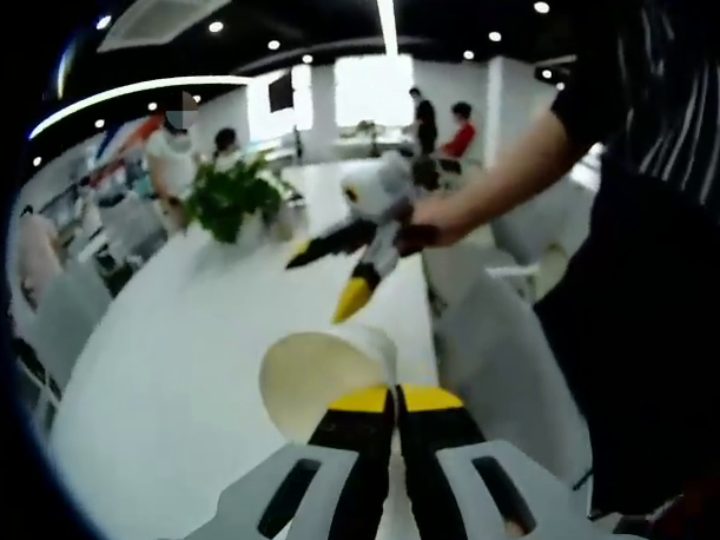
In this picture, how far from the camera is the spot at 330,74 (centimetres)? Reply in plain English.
Looking through the camera, the spot at 330,74 is about 392.2 centimetres away.

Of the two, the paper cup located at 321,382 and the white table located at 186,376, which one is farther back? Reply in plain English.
Comparing the paper cup located at 321,382 with the white table located at 186,376, the object at greater depth is the white table.

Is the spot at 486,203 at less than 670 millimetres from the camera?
yes

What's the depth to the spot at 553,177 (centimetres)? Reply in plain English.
The range from the camera to the spot at 553,177 is 24.1 centimetres.

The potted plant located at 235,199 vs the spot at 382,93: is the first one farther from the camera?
no

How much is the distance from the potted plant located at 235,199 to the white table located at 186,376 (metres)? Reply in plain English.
As the crow flies, the potted plant located at 235,199 to the white table located at 186,376 is 0.484 metres.

